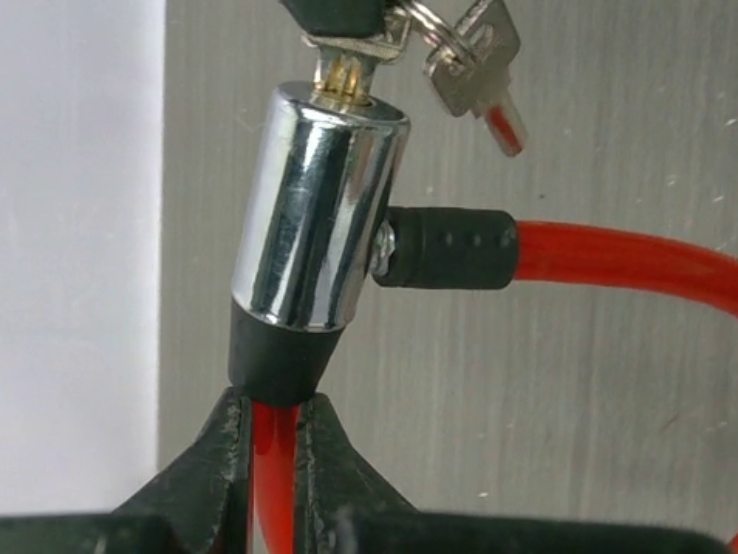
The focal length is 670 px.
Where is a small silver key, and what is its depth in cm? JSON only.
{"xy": [468, 73], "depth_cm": 10.9}
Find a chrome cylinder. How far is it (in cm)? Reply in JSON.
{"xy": [330, 143], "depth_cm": 11.2}
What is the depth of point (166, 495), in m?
0.086
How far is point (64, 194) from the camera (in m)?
0.674
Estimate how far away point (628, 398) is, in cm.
34.0
